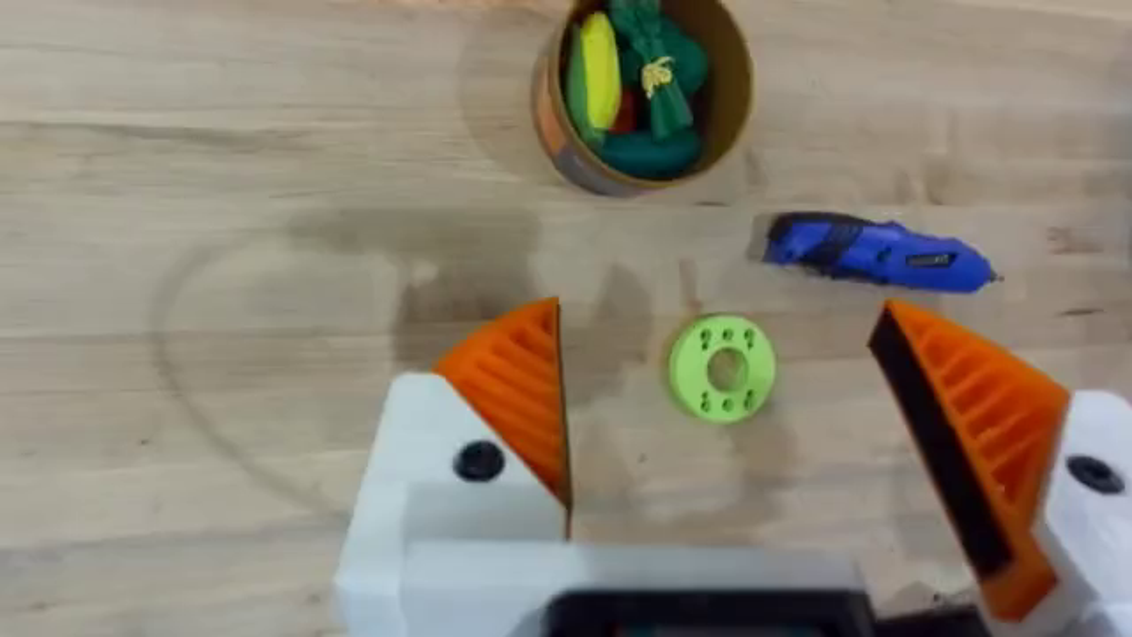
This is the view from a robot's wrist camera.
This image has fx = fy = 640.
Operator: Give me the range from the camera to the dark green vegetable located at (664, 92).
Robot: Around 423 millimeters.
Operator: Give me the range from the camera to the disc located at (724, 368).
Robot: Around 540 millimeters.
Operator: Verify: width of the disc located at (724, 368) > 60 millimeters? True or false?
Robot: true
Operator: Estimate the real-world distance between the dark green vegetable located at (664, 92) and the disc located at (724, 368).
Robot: Best guess: 233 millimeters.
